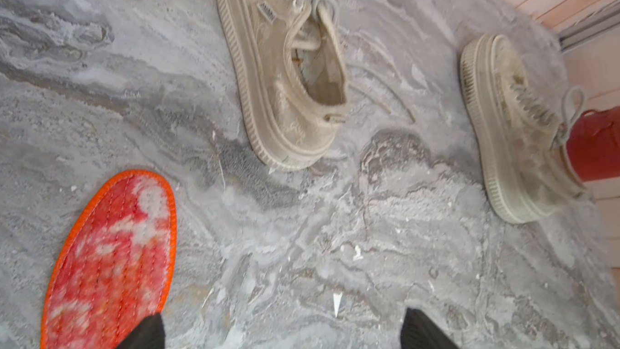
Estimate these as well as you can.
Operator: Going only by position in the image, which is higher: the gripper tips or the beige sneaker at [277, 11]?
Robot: The beige sneaker at [277, 11]
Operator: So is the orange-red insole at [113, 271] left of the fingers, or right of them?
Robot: Left
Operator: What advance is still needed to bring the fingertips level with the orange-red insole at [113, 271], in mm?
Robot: About 92 mm
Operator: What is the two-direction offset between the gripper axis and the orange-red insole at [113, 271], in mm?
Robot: 117 mm left, 77 mm down
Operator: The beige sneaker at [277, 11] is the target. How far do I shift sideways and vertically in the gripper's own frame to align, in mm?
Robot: 4 mm left, 70 mm up
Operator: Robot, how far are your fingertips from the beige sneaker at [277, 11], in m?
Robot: About 0.217 m
